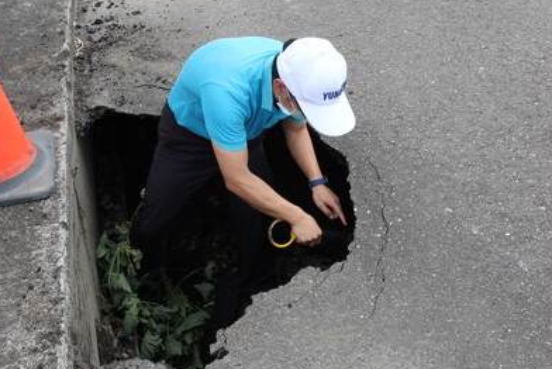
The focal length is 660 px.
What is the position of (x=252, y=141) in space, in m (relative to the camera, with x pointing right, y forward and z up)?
(-0.11, 3.02, 0.20)

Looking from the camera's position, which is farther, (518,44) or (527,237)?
(518,44)

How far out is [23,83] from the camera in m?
3.28

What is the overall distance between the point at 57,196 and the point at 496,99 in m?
2.22

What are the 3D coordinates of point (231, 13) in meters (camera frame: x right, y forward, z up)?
(-0.29, 4.34, 1.12)

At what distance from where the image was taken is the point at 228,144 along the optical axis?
257 centimetres

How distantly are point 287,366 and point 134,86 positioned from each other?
1986 mm

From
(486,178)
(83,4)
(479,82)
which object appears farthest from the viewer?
(83,4)

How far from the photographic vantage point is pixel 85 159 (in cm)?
343

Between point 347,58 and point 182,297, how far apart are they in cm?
164

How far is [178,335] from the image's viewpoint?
3207mm

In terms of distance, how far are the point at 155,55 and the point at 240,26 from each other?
594 millimetres

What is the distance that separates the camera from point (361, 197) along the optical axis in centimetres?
291

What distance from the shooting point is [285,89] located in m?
2.53

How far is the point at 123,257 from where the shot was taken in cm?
325

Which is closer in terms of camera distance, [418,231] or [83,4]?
[418,231]

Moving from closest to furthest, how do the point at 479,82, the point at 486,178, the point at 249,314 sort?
the point at 249,314
the point at 486,178
the point at 479,82

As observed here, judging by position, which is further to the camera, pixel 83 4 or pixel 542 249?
pixel 83 4

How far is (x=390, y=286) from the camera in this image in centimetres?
252

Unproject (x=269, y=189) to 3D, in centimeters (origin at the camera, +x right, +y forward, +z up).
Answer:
(-3, 273, -2)

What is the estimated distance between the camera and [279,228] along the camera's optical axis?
3.38 meters

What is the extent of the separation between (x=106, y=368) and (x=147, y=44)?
233 centimetres

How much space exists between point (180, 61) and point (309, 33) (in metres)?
0.82
